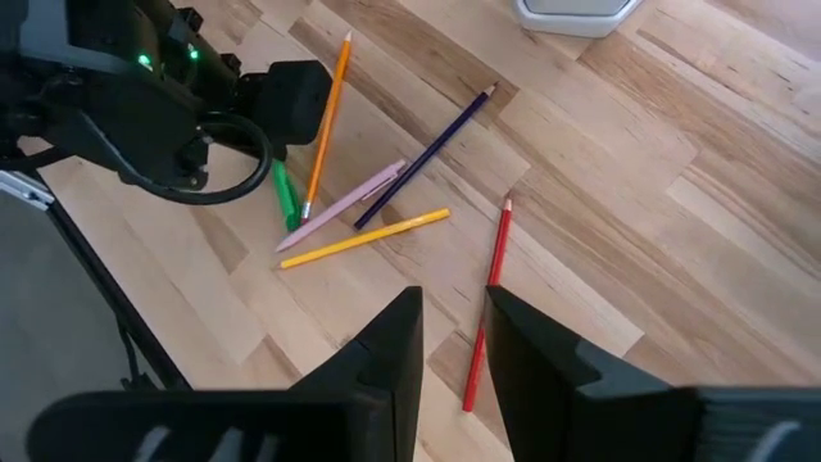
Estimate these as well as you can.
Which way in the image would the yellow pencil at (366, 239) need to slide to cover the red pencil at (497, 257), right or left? right
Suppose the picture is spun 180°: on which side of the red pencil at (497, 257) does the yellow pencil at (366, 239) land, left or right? right
